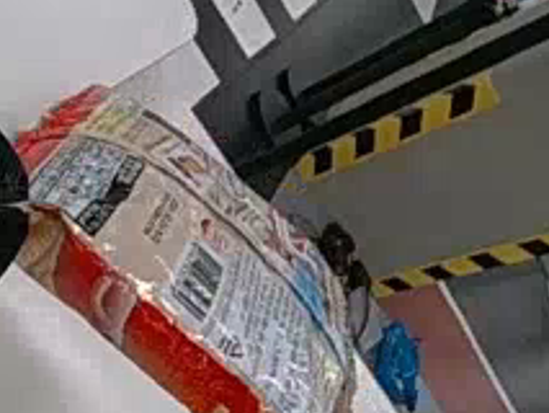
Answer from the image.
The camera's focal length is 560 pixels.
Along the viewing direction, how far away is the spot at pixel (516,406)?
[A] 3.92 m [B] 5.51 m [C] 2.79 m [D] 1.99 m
A
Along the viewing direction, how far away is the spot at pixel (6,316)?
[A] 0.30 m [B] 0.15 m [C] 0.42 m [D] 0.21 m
A
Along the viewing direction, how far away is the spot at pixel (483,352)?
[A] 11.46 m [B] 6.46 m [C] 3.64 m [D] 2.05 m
C
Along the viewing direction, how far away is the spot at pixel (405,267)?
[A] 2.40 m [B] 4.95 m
A
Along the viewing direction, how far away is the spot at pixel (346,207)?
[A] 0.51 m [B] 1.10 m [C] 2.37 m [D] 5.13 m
C
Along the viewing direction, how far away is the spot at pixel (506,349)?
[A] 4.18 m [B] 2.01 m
A
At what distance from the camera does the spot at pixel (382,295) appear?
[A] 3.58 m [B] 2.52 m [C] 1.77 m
B
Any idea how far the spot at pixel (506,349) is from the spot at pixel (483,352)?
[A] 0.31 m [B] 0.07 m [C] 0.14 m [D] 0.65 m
D
